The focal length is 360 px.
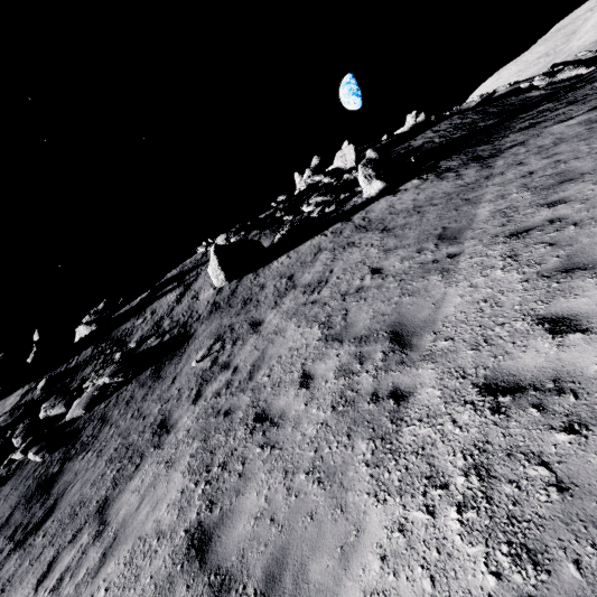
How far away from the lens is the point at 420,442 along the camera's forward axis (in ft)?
12.6

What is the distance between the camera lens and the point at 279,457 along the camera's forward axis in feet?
17.1

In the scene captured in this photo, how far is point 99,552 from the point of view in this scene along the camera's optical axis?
6.12m

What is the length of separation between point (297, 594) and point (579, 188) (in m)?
7.84

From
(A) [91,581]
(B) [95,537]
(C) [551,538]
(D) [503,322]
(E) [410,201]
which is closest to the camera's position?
(C) [551,538]

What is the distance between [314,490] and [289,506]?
35 centimetres

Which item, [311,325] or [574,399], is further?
[311,325]

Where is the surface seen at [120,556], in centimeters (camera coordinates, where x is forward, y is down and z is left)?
(558, 385, 267)

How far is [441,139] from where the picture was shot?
25743 millimetres

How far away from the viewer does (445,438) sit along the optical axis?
11.9 ft

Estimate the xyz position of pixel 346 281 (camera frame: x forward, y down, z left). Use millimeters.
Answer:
(10287, -500, -1382)

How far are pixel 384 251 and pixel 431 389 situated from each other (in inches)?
262

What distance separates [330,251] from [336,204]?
7.75m

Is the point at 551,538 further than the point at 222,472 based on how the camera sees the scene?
No

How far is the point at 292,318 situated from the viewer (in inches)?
403

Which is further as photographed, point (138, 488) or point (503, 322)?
point (138, 488)

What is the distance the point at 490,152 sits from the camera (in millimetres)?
15013

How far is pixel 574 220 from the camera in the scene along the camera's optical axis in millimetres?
5701

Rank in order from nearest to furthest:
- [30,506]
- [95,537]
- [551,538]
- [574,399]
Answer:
[551,538] → [574,399] → [95,537] → [30,506]

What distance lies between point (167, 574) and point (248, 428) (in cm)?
233

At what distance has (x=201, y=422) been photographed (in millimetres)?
8027

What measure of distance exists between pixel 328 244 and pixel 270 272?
2.96 metres

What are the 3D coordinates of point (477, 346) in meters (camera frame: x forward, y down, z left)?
(4.56, 0.60, -2.26)
